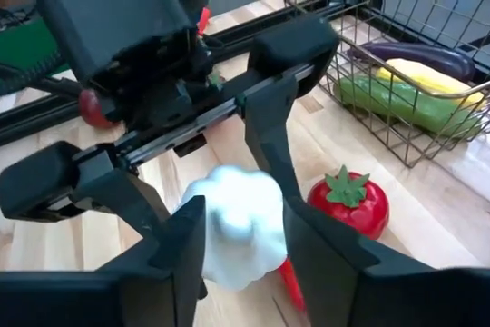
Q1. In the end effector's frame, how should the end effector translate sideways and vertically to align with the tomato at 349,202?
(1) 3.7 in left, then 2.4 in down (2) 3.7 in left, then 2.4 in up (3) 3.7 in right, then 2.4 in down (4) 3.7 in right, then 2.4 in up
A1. (3) 3.7 in right, then 2.4 in down

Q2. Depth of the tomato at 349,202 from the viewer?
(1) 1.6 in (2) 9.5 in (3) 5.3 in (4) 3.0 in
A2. (2) 9.5 in

